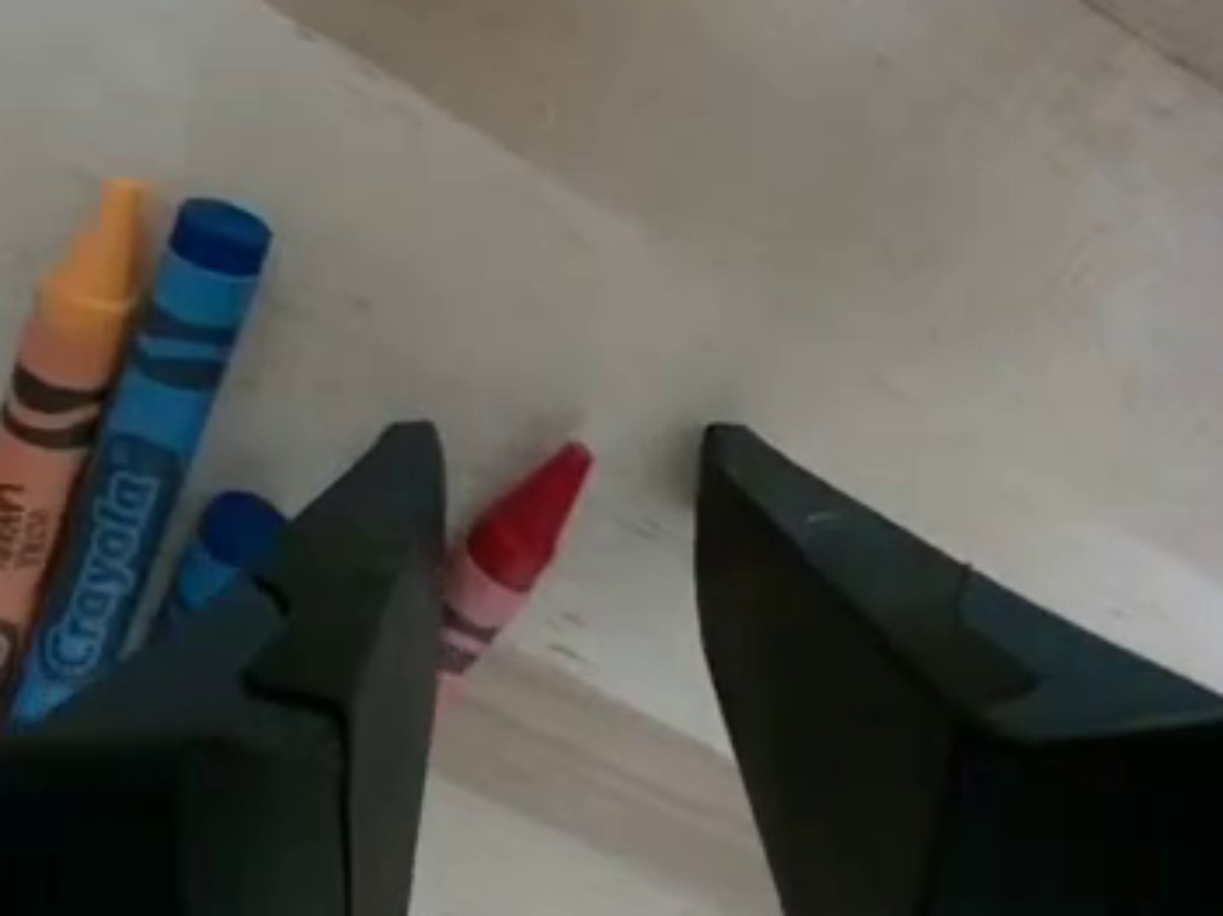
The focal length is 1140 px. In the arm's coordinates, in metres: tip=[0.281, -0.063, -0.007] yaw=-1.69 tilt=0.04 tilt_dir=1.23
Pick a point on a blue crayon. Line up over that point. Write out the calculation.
Blue crayon: at (137, 482)
Spot straight below the gripper: (601, 467)
Offset right in the picture ≈ -0.045 m
Offset up in the picture ≈ 0.002 m
Picture right, in the arm's axes = (cos(yaw), sin(yaw)) = (cos(-1.69), sin(-1.69)) = (-0.119, -0.993)
Picture up, in the arm's axes = (-sin(yaw), cos(yaw)) = (0.993, -0.119)
Move = offset right * picture right + offset up * picture up = -0.045 * (-0.119, -0.993) + 0.002 * (0.993, -0.119) = (0.007, 0.044) m
Goal = tip + move = (0.281, -0.063) + (0.007, 0.044) = (0.288, -0.019) m
Length of the move = sqrt(0.007^2 + 0.044^2) = 0.045 m
Lined up before moving (within 0.02 m)? 0.045 >= 0.02, so no
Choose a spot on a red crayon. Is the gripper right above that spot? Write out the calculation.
Red crayon: at (513, 548)
Spot straight below the gripper: (601, 467)
Offset right in the picture ≈ -0.009 m
Offset up in the picture ≈ -0.008 m
Picture right, in the arm's axes = (cos(yaw), sin(yaw)) = (cos(-1.69), sin(-1.69)) = (-0.119, -0.993)
Picture up, in the arm's axes = (-sin(yaw), cos(yaw)) = (0.993, -0.119)
Move = offset right * picture right + offset up * picture up = -0.009 * (-0.119, -0.993) + (-0.008) * (0.993, -0.119) = (-0.007, 0.010) m
Goal = tip + move = (0.281, -0.063) + (-0.007, 0.010) = (0.274, -0.053) m
Length of the move = sqrt((-0.007)^2 + 0.010^2) = 0.012 m
Lined up (within 0.02 m)? 0.012 < 0.02, so yes
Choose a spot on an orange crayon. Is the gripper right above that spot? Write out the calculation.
Orange crayon: at (54, 423)
Spot straight below the gripper: (601, 467)
Offset right in the picture ≈ -0.052 m
Offset up in the picture ≈ 0.008 m
Picture right, in the arm's axes = (cos(yaw), sin(yaw)) = (cos(-1.69), sin(-1.69)) = (-0.119, -0.993)
Picture up, in the arm's axes = (-sin(yaw), cos(yaw)) = (0.993, -0.119)
Move = offset right * picture right + offset up * picture up = -0.052 * (-0.119, -0.993) + 0.008 * (0.993, -0.119) = (0.014, 0.051) m
Goal = tip + move = (0.281, -0.063) + (0.014, 0.051) = (0.295, -0.012) m
Length of the move = sqrt(0.014^2 + 0.051^2) = 0.053 m
Lined up (within 0.02 m)? 0.053 >= 0.02, so no
